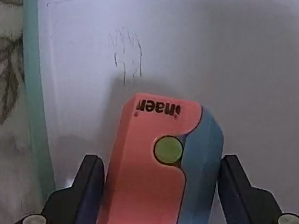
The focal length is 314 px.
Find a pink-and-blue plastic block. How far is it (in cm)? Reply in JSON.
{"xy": [159, 184], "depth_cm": 10.7}
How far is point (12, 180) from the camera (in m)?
0.130
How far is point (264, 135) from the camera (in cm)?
14.1
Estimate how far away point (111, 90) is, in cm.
14.3
